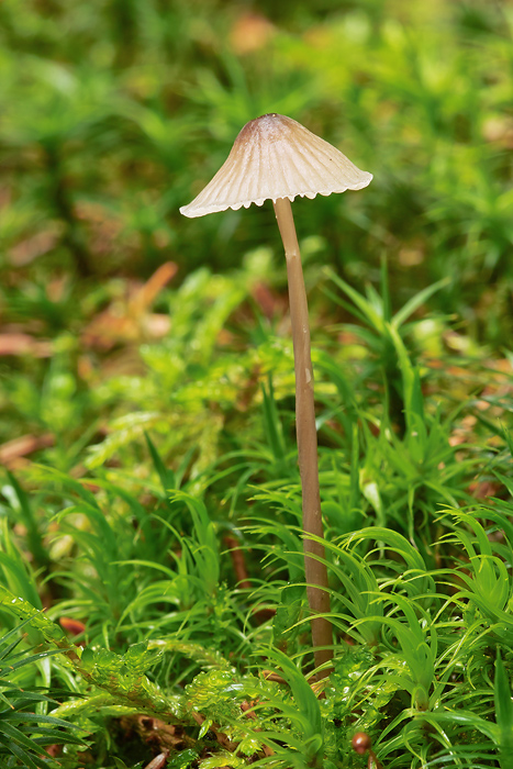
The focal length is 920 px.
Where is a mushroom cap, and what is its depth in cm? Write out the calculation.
Pixel: (277, 168)
Edges: (180, 210), (343, 155)
Size in pixels = sqrt((343 - 180)^2 + (210 - 155)^2) = 172 px
Physical size ≈ 1.9 cm
Depth = focal length * physical size / size in pixels = 920 * 1.9 / 172 = 10.2 cm
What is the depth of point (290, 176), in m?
0.103
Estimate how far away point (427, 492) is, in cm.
13.0
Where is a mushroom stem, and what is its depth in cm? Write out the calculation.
Pixel: (307, 438)
Edges: (287, 198), (323, 672)
Size in pixels = sqrt((323 - 287)^2 + (672 - 198)^2) = 475 px
Physical size ≈ 5.7 cm
Depth = focal length * physical size / size in pixels = 920 * 5.7 / 475 = 11.0 cm
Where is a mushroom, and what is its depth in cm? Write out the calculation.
Pixel: (281, 179)
Edges: (272, 113), (325, 671)
Size in pixels = sqrt((325 - 272)^2 + (671 - 113)^2) = 561 px
Physical size ≈ 6.4 cm
Depth = focal length * physical size / size in pixels = 920 * 6.4 / 561 = 10.5 cm
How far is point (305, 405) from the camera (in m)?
0.111
